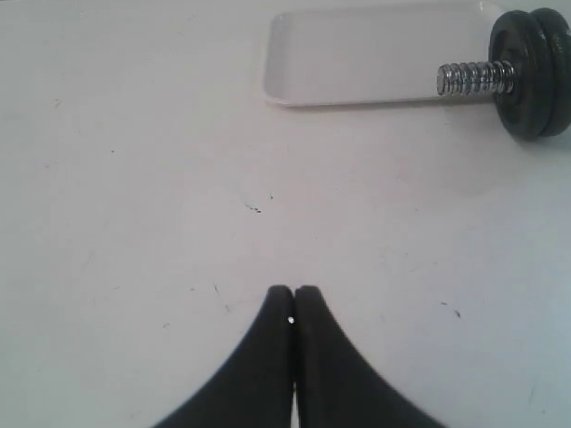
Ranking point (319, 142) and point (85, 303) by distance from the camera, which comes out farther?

point (319, 142)

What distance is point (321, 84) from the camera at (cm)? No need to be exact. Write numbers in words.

forty-three centimetres

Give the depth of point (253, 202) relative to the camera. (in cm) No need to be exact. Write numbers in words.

thirty-four centimetres

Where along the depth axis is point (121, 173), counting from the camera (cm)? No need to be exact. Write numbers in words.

thirty-seven centimetres

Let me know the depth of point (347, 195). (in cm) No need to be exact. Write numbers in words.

thirty-three centimetres

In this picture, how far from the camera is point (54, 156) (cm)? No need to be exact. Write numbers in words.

forty centimetres

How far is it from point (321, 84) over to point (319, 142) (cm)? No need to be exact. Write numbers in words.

nine centimetres

